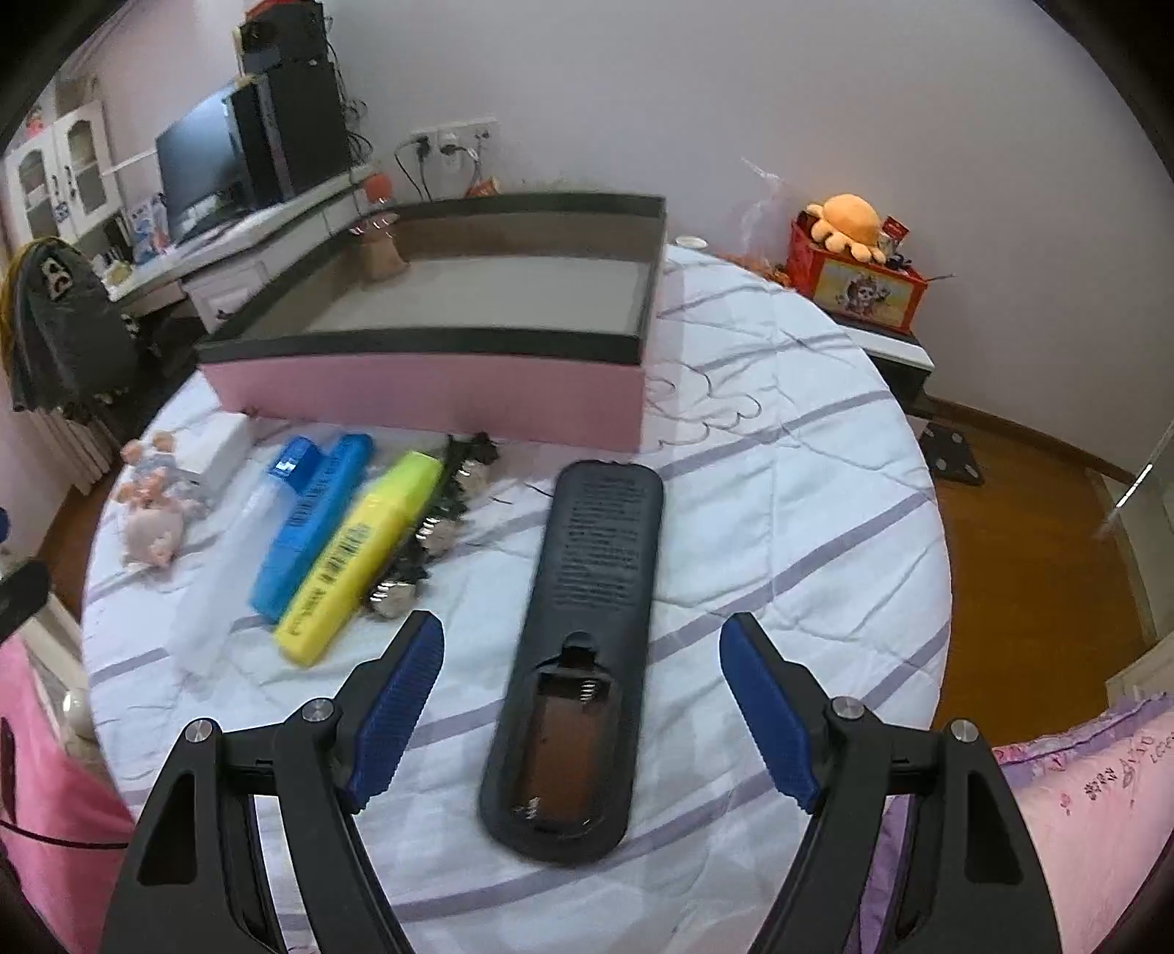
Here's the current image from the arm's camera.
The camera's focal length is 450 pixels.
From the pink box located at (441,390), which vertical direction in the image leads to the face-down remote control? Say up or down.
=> Down.
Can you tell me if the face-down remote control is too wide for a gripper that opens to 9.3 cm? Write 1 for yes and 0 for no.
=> 0
